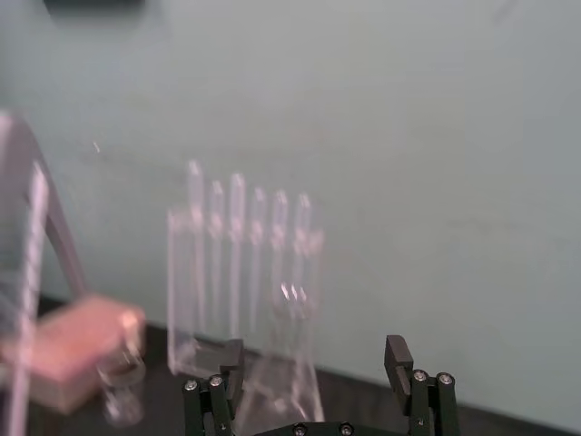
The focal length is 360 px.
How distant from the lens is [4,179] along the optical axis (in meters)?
0.34

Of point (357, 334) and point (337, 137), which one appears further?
point (357, 334)

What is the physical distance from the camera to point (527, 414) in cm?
64.2

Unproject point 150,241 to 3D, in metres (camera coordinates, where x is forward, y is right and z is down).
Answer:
(0.793, -0.320, 0.039)

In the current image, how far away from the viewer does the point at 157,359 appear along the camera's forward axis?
434 millimetres

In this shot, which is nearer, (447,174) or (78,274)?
(78,274)

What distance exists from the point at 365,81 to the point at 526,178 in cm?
29.5

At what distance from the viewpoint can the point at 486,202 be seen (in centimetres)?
57.3

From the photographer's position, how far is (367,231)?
642 millimetres

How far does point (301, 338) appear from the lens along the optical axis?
11.76 inches

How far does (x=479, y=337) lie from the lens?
630 millimetres

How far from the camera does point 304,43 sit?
1.965ft

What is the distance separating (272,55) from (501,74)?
0.36 metres

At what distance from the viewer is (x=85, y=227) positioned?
2.741ft

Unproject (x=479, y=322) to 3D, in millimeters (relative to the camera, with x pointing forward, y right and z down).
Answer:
(622, 326, 172)

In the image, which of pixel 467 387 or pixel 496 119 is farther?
pixel 467 387

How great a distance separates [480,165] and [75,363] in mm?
599

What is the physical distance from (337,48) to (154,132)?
39.2 cm

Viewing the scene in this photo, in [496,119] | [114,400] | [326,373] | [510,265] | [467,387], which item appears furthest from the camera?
[467,387]

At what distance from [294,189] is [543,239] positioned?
41.8 centimetres

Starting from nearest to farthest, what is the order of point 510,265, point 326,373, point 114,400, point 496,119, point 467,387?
1. point 114,400
2. point 326,373
3. point 496,119
4. point 510,265
5. point 467,387

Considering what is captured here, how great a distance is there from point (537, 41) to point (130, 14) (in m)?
0.69

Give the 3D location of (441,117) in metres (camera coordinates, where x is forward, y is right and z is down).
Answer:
(0.563, 0.233, -0.168)
